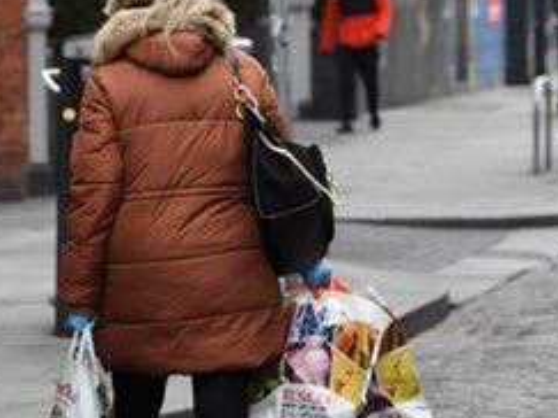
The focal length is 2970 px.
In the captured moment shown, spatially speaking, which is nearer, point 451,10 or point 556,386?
point 556,386

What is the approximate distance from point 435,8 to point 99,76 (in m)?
26.0

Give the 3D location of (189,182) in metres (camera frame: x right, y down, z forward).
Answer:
(-0.22, -0.07, 7.34)

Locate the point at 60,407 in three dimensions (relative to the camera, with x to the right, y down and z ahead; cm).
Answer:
(-55, 50, 742)

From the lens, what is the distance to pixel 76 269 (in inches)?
289

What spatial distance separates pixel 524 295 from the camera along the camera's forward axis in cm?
1538

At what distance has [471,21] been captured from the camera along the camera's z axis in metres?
35.2

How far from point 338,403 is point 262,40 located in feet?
61.5

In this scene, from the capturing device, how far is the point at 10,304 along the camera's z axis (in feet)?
44.9

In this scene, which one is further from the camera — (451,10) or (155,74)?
(451,10)

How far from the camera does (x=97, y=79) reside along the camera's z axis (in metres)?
7.40

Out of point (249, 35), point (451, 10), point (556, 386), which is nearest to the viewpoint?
point (556, 386)

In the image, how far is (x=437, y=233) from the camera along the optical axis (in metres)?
18.5

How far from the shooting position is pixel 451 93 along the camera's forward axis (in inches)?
1352

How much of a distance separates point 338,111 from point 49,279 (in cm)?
1404

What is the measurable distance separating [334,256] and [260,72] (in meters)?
8.99

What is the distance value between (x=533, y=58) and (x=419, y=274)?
22.2 m

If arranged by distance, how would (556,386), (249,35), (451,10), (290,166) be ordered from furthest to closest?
(451,10), (249,35), (556,386), (290,166)

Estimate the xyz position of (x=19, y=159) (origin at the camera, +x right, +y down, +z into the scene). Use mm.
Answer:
(-1707, -325, 19508)

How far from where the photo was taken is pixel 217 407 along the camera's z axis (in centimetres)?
743

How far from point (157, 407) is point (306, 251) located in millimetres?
652

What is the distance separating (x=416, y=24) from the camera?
32.3 m
